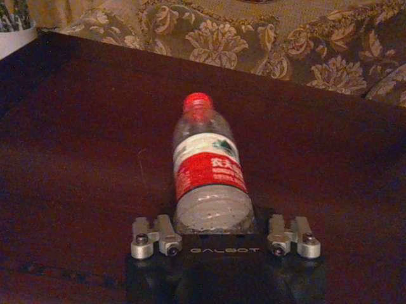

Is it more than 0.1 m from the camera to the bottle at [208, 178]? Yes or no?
Yes.
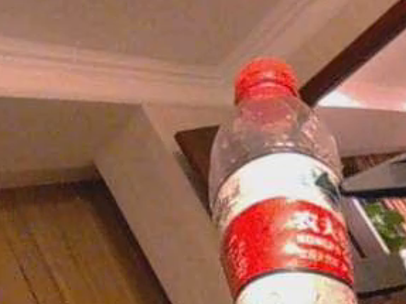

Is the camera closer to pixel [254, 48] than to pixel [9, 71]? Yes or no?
No.
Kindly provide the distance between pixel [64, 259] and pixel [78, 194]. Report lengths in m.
0.443
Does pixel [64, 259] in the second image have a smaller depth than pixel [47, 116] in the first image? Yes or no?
No.
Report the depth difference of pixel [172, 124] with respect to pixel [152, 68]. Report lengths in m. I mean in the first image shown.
-0.087
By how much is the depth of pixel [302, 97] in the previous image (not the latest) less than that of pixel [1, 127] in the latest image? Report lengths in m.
1.804
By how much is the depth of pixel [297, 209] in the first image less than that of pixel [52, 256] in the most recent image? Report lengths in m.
2.463
